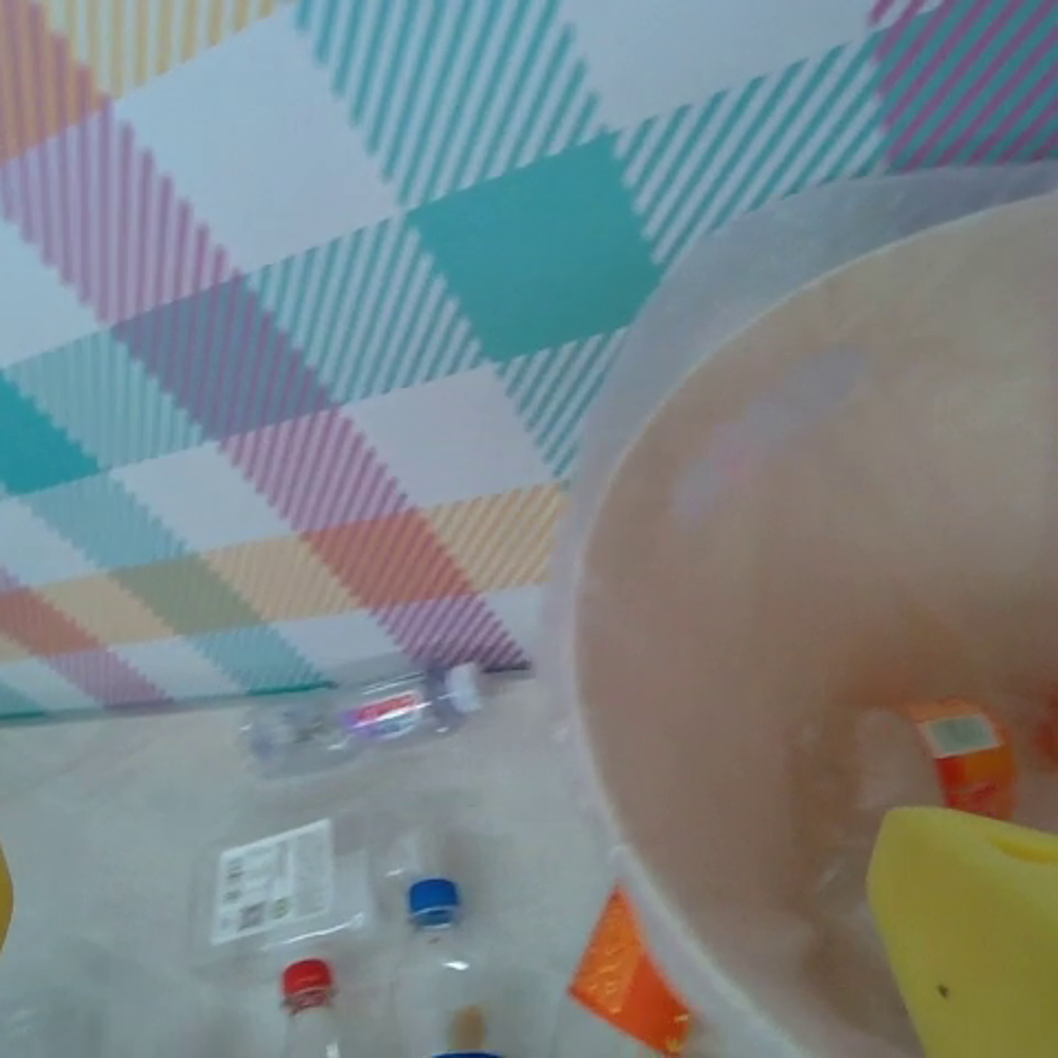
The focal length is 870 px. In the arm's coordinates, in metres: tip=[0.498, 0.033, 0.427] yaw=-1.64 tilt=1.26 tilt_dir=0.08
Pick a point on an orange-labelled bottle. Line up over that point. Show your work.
Orange-labelled bottle: pixel (957, 750)
Where the gripper would land: below the image
Error right in the image ~ 0.104 m
Error up in the image ~ 0.151 m
Image right, in the arm's axes = (cos(yaw), sin(yaw)) = (cos(-1.64), sin(-1.64)) = (-0.069, -0.998)
Image up, in the arm's axes = (-sin(yaw), cos(yaw)) = (0.998, -0.069)
Move = error right * image right + error up * image up = 0.104 * (-0.069, -0.998) + 0.151 * (0.998, -0.069) = (0.144, -0.114) m
Target = tip + move = (0.498, 0.033) + (0.144, -0.114) = (0.642, -0.081) m
Distance to move = sqrt(0.144**2 + (-0.114)**2) = 0.184 m
Already lined up (within 0.02 m)? 0.184 >= 0.02, so no
